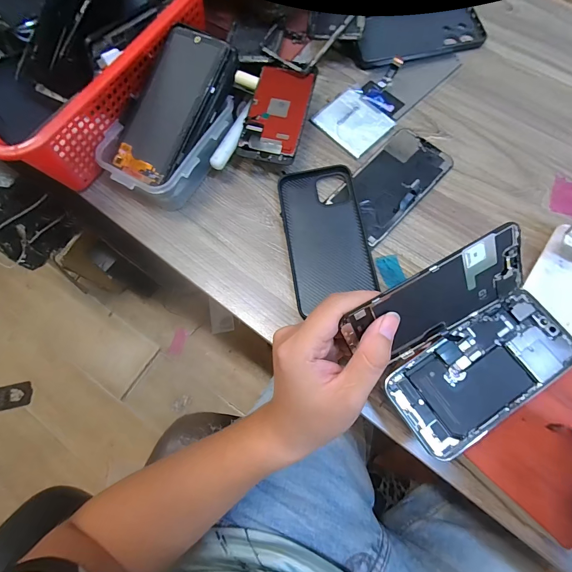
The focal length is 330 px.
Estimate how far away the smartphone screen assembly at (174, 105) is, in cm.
32.5
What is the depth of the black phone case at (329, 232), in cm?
33.8
